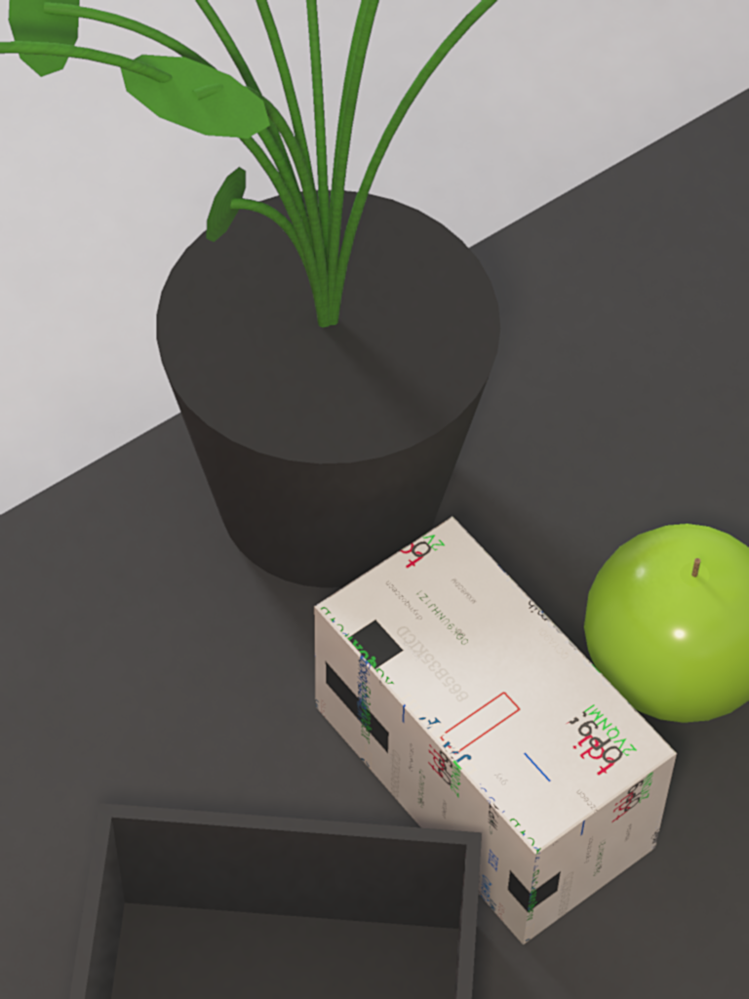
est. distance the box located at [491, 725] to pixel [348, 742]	10.0 centimetres
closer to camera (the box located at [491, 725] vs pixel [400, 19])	the box located at [491, 725]
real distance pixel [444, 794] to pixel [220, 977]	11.0 centimetres
